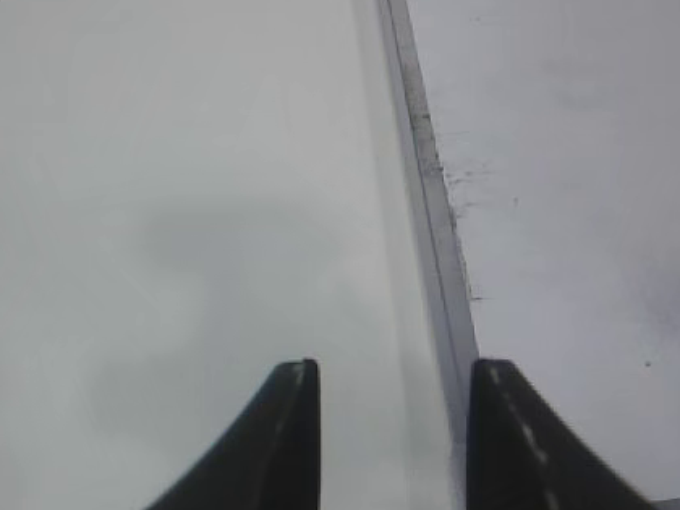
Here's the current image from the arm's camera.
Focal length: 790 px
How much distance lies between point (x=334, y=334) and point (x=250, y=146), point to point in cm?
=> About 12.6 cm
Given 20 cm, is point (x=303, y=128) nearer the camera than that?
=> No
Estimate the distance from the camera to point (x=369, y=373). (Unit: cm)
=> About 34.9 cm
How far is point (x=334, y=334) from where the picture was taken in cm?
=> About 36.2 cm
How far is point (x=632, y=7) from where the picture was taken in cm?
=> About 45.3 cm
